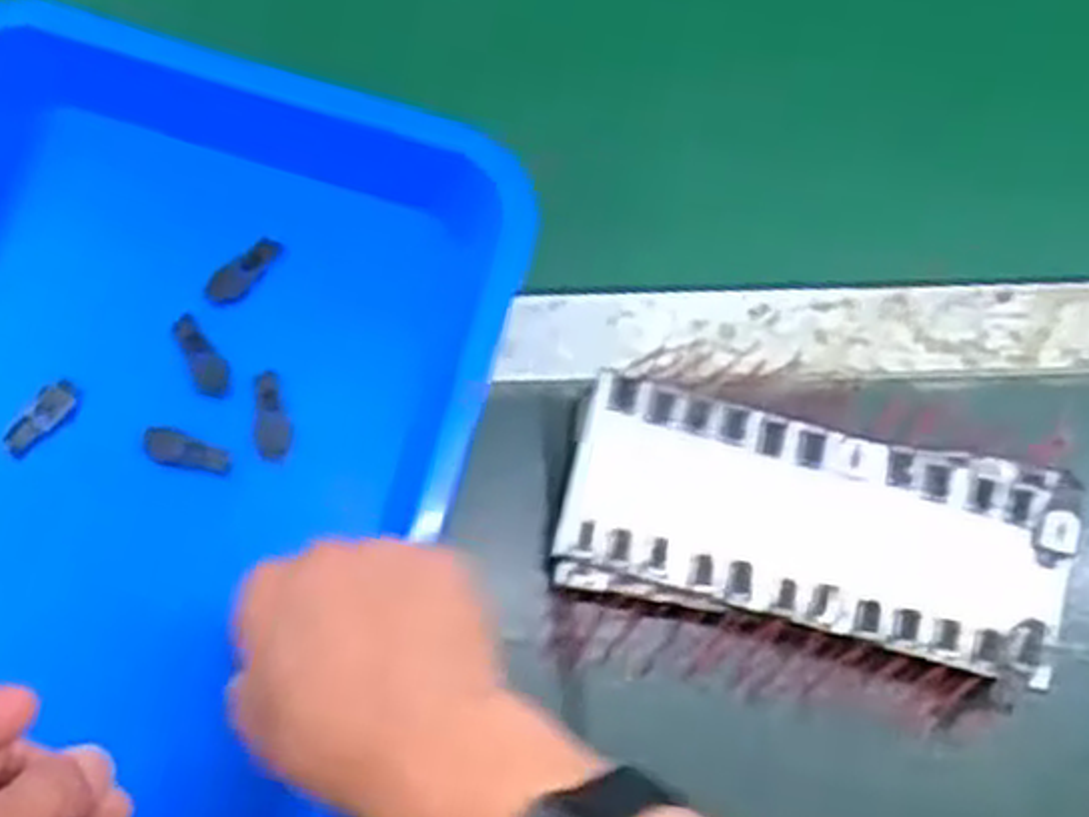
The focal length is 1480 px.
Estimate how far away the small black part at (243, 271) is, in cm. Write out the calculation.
Edge pixels: (207, 299), (282, 246)
Real size ≈ 4.0 cm
Apparent size = √((282 - 207)² + (299 - 246)²) = 92 px
Depth = focal length · real size / apparent size = 1480 · 4.0 / 92 = 64.3 cm
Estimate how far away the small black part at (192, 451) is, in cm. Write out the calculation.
Edge pixels: (143, 441), (231, 463)
Real size ≈ 3.8 cm
Apparent size = √((231 - 143)² + (463 - 441)²) = 91 px
Depth = focal length · real size / apparent size = 1480 · 3.8 / 91 = 61.8 cm
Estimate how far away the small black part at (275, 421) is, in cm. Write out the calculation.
Edge pixels: (273, 372), (272, 461)
Real size ≈ 3.8 cm
Apparent size = √((273 - 272)² + (461 - 372)²) = 89 px
Depth = focal length · real size / apparent size = 1480 · 3.8 / 89 = 63.2 cm
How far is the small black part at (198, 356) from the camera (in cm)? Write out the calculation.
Edge pixels: (181, 315), (222, 397)
Real size ≈ 3.9 cm
Apparent size = √((222 - 181)² + (397 - 315)²) = 92 px
Depth = focal length · real size / apparent size = 1480 · 3.9 / 92 = 62.7 cm
